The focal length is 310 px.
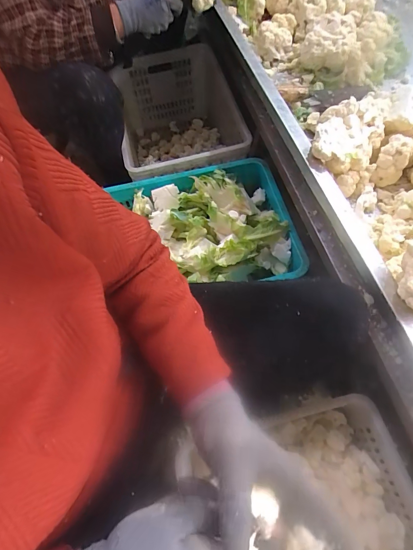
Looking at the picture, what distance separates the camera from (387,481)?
53.6 centimetres

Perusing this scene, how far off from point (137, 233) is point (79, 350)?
0.154m

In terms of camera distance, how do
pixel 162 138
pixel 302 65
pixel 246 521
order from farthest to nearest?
pixel 162 138, pixel 302 65, pixel 246 521

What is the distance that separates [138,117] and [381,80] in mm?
806

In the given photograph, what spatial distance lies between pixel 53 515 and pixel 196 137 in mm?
1119

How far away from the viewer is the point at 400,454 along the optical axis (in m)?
0.515

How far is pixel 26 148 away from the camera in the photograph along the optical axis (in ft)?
0.554

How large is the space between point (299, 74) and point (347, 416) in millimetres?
780

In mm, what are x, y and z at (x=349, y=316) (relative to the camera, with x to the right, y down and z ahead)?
(179, 53, 393)

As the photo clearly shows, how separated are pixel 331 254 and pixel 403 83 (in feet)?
1.732

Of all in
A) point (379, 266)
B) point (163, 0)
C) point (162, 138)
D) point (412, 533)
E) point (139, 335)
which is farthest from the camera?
point (162, 138)

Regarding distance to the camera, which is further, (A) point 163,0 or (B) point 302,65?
(B) point 302,65

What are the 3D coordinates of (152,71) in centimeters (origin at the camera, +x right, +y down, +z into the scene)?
(-18.6, -69.9, 107.7)

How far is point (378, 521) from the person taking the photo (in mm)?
545

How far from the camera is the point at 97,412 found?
0.229 metres

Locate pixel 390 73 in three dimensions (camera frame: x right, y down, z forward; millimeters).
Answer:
(445, -489, 761)

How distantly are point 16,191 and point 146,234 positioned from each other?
7.74 inches

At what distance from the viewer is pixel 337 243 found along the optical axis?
1.835ft

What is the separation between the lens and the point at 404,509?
0.512 m

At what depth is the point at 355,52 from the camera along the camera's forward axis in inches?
28.64

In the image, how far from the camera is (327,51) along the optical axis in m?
0.719

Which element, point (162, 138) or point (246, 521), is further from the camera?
point (162, 138)

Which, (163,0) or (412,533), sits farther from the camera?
(163,0)
